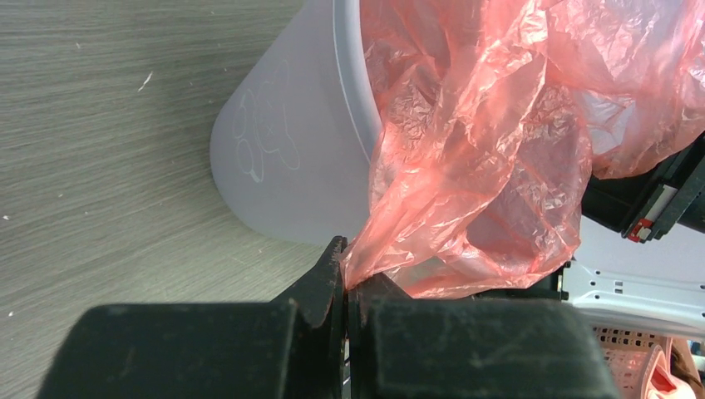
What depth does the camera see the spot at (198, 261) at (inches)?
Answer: It's 14.0 in away.
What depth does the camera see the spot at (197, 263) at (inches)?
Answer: It's 14.0 in away.
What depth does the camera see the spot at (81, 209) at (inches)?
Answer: It's 11.8 in away.
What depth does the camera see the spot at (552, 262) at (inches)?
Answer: It's 7.8 in away.
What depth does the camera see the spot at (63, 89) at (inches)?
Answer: It's 11.9 in away.
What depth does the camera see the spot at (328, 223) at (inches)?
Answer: It's 10.1 in away.
